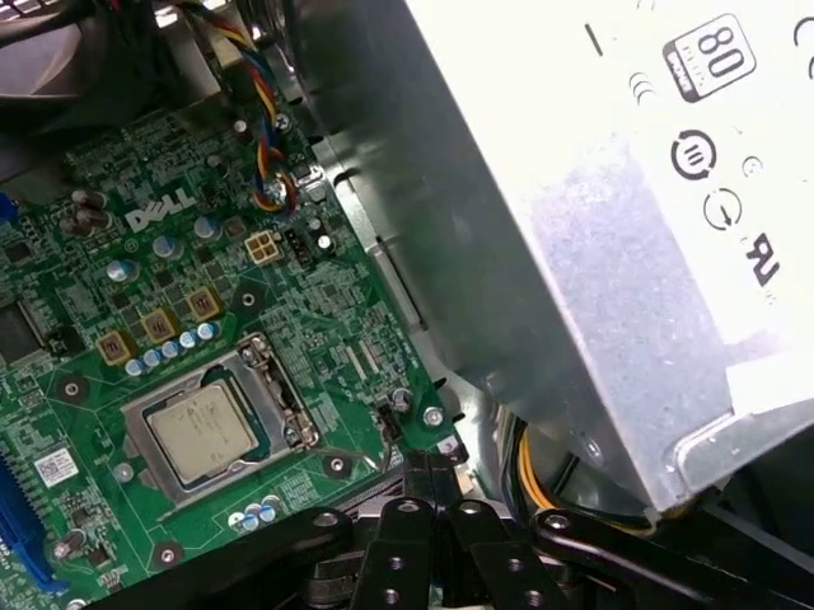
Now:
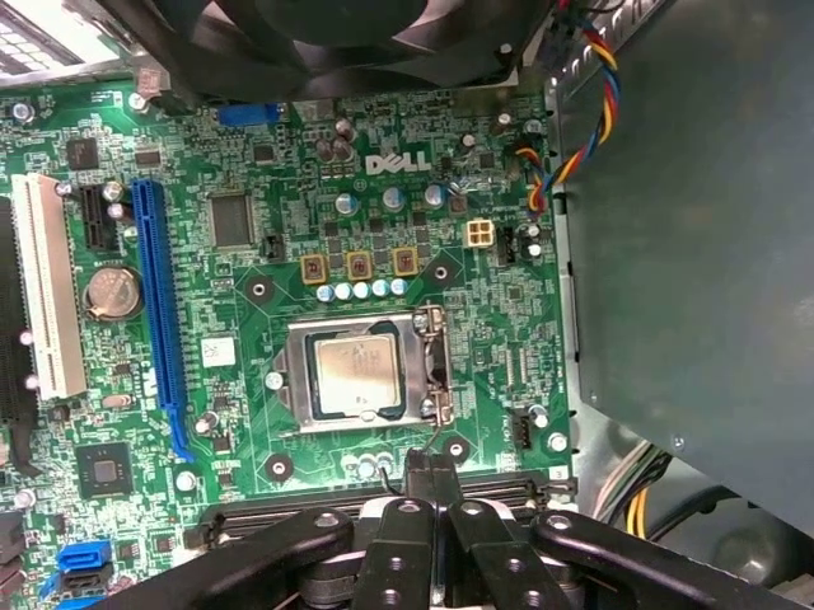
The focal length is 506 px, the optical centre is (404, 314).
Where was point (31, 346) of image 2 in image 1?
out of view
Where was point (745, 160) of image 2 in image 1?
[373, 94]
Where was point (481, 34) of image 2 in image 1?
[105, 66]
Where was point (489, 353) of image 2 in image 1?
[329, 358]
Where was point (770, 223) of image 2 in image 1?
[408, 150]
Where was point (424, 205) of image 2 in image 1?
[202, 240]
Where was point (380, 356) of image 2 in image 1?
[218, 406]
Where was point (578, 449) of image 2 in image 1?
[462, 413]
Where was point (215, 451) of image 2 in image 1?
[95, 567]
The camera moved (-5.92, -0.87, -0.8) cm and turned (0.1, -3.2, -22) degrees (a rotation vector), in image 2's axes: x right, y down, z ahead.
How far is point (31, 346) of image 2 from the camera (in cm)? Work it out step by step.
Same point in image 1: out of view, so can't triangulate
Estimated depth ≈ 19.5 cm
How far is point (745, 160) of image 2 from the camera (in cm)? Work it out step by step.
Same point in image 1: (373, 94)
Lens distortion: small
Without the rotation = (373, 94) rotated by (-0.1, 3.2, 22) degrees = (485, 104)
Parallax in x = 485 - 745 = -260 px
Pixels from centre = 485 - 404 = 81 px
Depth = (focal length × move right - pixels from centre × move ahead) / parallax = (506 × (-5.92) - 81 × (-0.8)) / (-260) = (-2995.52 - (-64.8)) / (-260) = -2930.72 / (-260) = 11.3 cm
